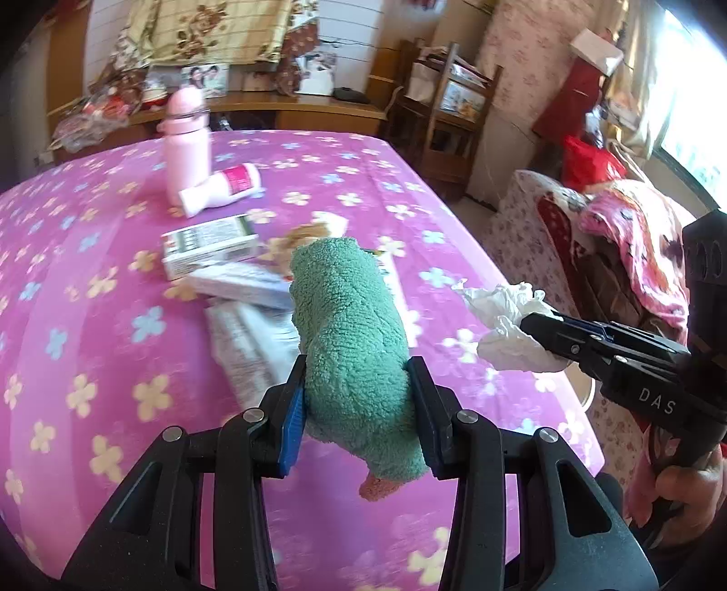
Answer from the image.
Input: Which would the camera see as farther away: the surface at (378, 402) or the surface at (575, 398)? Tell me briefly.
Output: Looks like the surface at (575, 398).
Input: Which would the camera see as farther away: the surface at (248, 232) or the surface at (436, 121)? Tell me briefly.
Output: Looks like the surface at (436, 121).
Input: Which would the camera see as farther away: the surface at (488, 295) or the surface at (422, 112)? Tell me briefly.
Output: Looks like the surface at (422, 112).
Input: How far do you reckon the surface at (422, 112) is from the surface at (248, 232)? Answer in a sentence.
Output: It comes to 133.4 centimeters.
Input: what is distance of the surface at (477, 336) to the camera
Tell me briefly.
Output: About 28.8 centimeters from the camera.
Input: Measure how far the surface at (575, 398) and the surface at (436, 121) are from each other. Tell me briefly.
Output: Roughly 139.1 centimeters.
